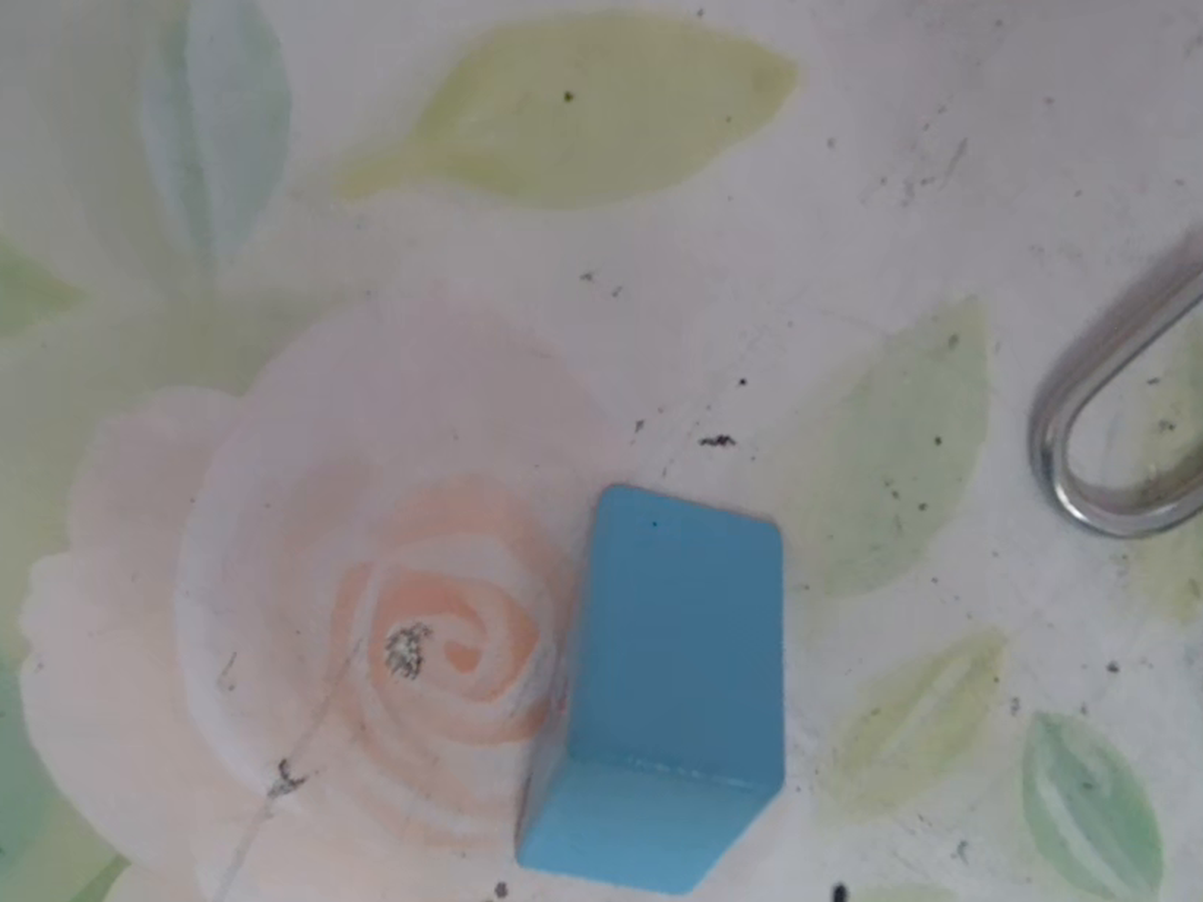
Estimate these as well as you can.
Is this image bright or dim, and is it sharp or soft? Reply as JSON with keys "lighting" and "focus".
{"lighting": "dim", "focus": "soft"}
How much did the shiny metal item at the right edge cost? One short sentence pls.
I can't tell its price from a photo.
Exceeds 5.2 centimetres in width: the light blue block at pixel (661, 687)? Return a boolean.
false
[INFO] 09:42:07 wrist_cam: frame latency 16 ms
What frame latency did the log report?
16 ms
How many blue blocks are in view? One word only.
One
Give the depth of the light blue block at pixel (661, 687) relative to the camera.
12.6 centimetres
